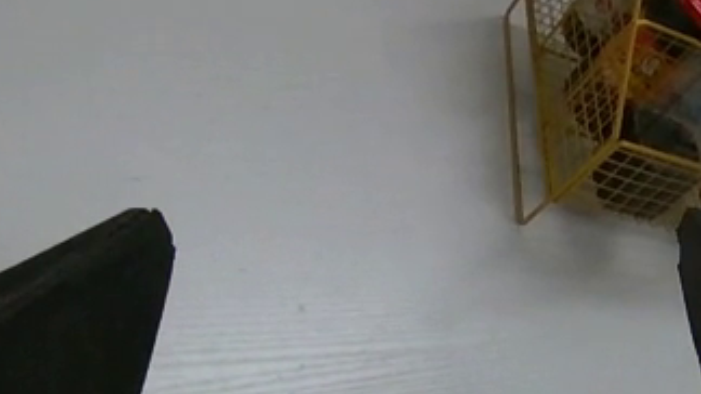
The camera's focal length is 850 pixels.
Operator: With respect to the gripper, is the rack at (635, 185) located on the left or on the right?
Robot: right
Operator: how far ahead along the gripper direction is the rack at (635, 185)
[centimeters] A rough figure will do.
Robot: 25
